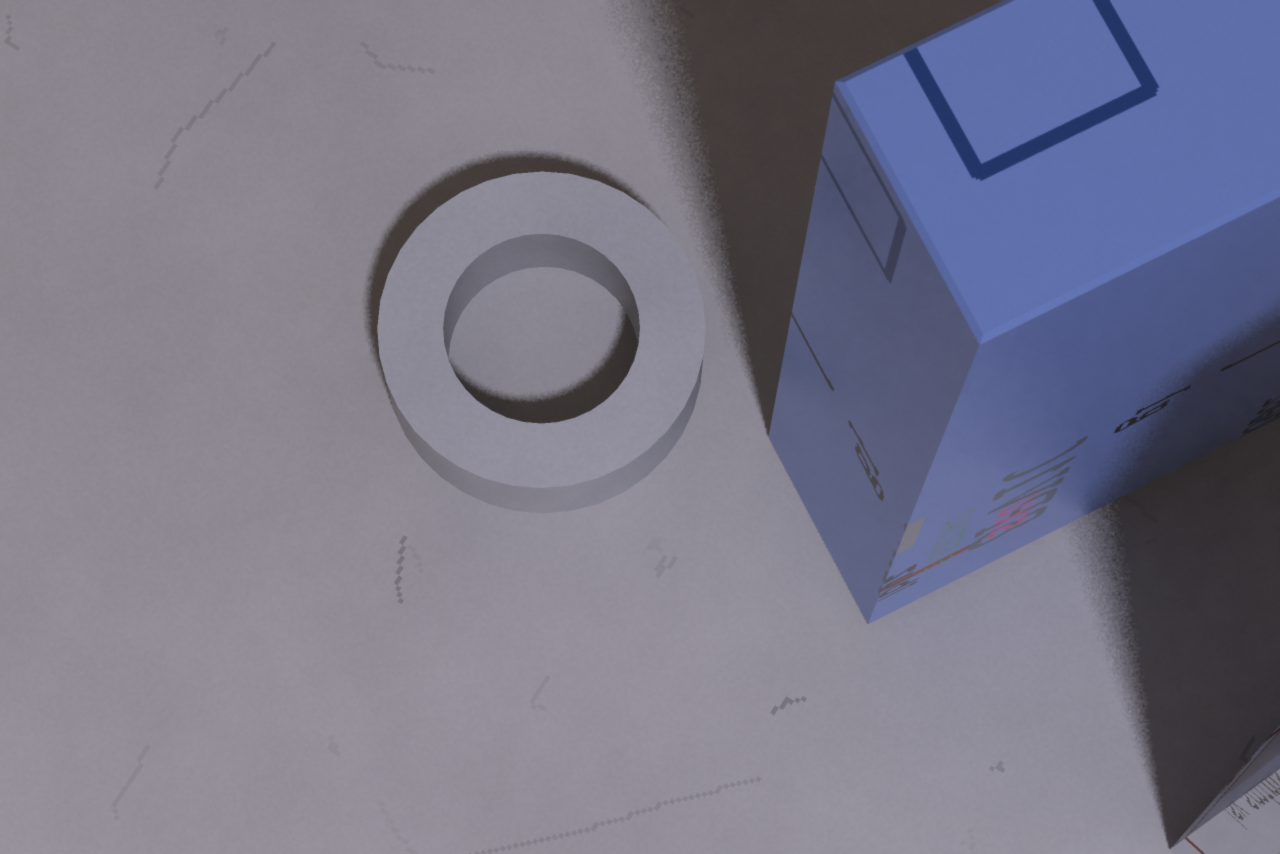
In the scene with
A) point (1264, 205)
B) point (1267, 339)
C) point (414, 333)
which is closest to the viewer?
point (1264, 205)

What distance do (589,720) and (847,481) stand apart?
70 mm

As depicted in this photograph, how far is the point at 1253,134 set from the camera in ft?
1.28

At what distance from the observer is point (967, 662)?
0.56 m

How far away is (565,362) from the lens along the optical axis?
567 mm

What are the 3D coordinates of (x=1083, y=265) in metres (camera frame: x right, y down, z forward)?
(0.051, -0.019, 0.387)

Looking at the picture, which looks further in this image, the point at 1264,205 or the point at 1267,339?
the point at 1267,339

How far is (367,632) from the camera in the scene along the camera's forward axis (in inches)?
21.86

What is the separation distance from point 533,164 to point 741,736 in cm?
10.4

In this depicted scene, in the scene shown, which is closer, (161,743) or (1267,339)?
(1267,339)

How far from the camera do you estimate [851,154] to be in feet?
1.32

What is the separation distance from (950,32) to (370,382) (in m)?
0.19

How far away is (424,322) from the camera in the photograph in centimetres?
54.8

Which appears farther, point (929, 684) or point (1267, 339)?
point (929, 684)

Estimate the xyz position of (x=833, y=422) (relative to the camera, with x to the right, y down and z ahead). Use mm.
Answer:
(29, -1, 498)

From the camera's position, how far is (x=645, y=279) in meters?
0.55

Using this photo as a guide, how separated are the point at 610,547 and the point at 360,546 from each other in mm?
41

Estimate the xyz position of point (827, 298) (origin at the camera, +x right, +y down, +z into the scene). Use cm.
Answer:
(2.5, -1.7, 45.8)

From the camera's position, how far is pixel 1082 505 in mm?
548

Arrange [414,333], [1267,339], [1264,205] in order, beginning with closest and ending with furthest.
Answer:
[1264,205] < [1267,339] < [414,333]

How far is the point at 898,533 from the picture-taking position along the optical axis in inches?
19.29

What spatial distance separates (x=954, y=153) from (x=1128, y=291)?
0.03m

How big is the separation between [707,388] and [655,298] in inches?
0.92
